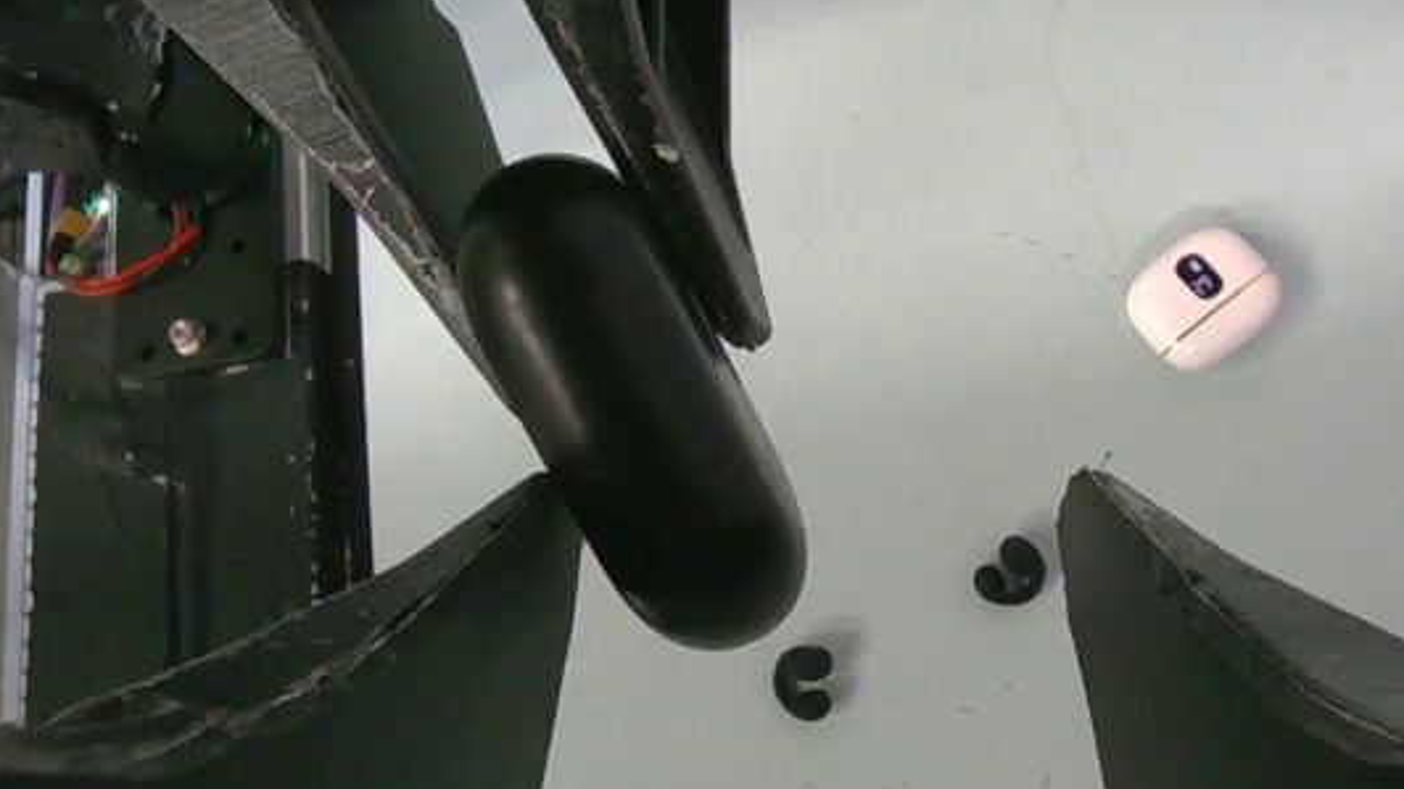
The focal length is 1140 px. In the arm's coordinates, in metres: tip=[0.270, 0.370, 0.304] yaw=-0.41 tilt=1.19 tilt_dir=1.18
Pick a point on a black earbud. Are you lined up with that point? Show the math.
Black earbud: at (1009, 581)
Going straight down, the gripper lands at: (867, 637)
Error right in the picture: about 0.053 m
Error up in the picture: about 0.020 m
Picture right, in the arm's axes = (cos(yaw), sin(yaw)) = (cos(-0.41), sin(-0.41)) = (0.917, -0.399)
Picture up, in the arm's axes = (-sin(yaw), cos(yaw)) = (0.399, 0.917)
Move = error right * picture right + error up * picture up = 0.053 * (0.917, -0.399) + 0.020 * (0.399, 0.917) = (0.057, -0.003) m
Target = tip + move = (0.270, 0.370) + (0.057, -0.003) = (0.327, 0.367) m
Distance to move = sqrt(0.057^2 + (-0.003)^2) = 0.057 m
Lined up (within 0.02 m)? 0.057 >= 0.02, so no
